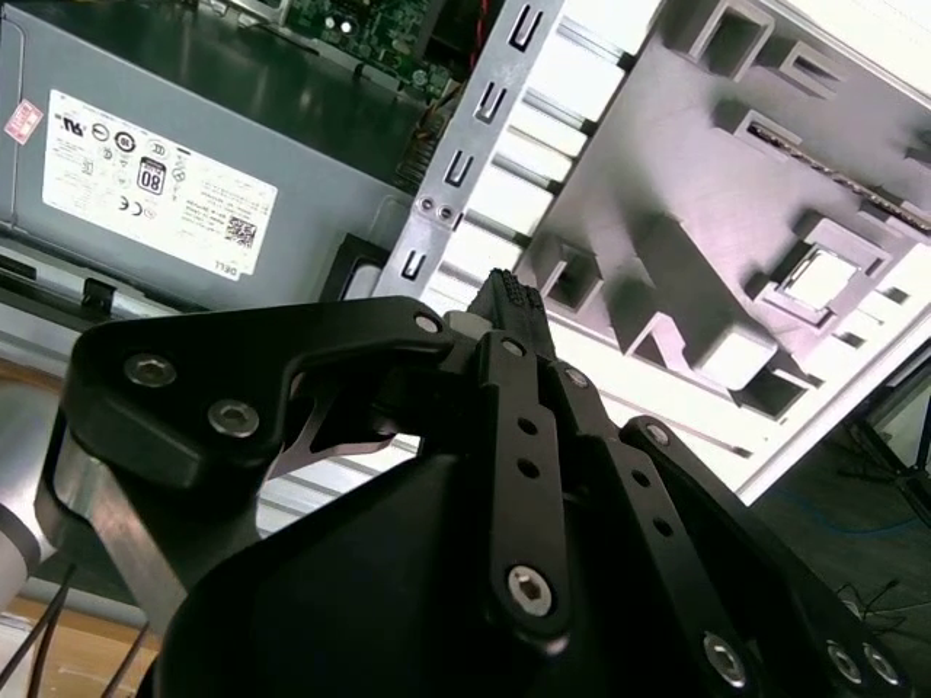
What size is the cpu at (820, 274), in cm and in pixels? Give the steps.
Real size: about 3.3 cm
Endpoints: (802, 301), (834, 256)
Size in the image = sqrt((834 - 802)^2 + (301 - 256)^2) = 55 px
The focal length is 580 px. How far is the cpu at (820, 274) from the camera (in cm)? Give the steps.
Depth = focal length * real size / size in the image = 580 * 3.3 / 55 = 34.8 cm
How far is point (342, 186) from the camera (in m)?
0.20
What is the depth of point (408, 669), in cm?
5.8
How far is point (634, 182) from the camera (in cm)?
34.8
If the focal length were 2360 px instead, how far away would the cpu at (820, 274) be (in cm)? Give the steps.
Depth = focal length * real size / size in the image = 2360 * 3.3 / 55 = 141.6 cm
